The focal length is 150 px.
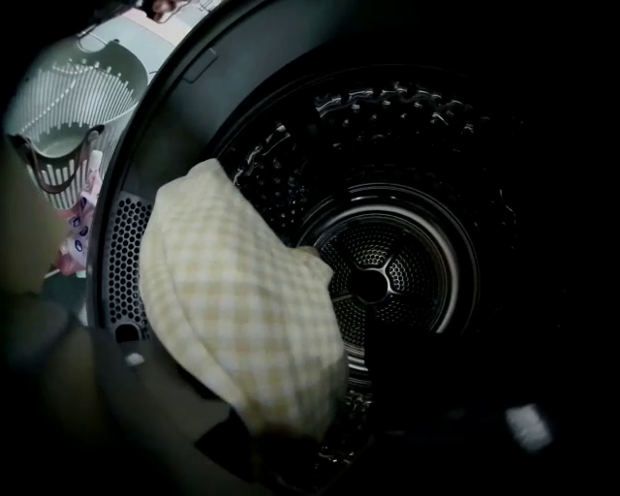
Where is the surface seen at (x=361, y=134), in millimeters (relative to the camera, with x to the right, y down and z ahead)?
(109, -241, 251)

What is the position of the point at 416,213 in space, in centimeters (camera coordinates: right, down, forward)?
(28.1, -9.4, 33.2)

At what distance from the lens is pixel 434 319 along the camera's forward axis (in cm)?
28.4

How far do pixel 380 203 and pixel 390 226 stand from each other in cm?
6.8

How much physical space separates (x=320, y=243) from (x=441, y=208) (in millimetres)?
345

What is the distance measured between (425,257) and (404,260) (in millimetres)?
58

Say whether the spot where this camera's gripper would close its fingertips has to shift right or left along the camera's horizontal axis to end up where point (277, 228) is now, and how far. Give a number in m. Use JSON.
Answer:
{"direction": "left", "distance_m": 0.083}

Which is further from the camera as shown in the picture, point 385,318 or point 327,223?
point 327,223

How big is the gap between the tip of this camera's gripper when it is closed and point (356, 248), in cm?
32.2

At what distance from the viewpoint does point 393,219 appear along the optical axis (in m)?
0.360

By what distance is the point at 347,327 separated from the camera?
0.359 meters

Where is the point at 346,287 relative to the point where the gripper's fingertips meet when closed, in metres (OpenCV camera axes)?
(0.107, 0.052, 0.280)

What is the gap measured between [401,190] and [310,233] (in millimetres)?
283

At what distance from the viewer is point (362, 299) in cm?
36.2

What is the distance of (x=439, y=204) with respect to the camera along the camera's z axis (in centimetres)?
29.0

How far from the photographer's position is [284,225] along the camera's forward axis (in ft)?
1.346

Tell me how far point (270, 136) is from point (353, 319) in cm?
45.5

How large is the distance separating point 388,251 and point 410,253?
57mm

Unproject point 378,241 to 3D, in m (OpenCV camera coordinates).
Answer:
(0.185, -0.020, 0.373)

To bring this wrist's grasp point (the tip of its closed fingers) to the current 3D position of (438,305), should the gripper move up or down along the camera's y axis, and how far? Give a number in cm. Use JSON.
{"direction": "down", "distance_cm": 9.2}

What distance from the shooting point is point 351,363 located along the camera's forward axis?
31.2 centimetres

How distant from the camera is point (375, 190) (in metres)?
0.365

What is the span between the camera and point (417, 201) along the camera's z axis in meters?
0.322
